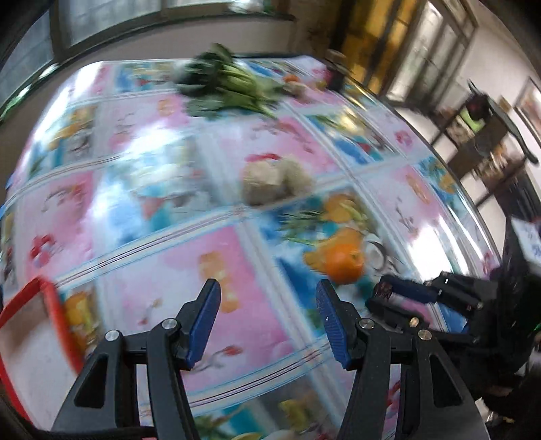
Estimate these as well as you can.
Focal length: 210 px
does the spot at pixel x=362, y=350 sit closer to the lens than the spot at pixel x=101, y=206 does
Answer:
yep
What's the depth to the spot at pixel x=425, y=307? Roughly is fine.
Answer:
I'd estimate 7in.
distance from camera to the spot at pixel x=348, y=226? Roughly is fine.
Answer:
8in from the camera.
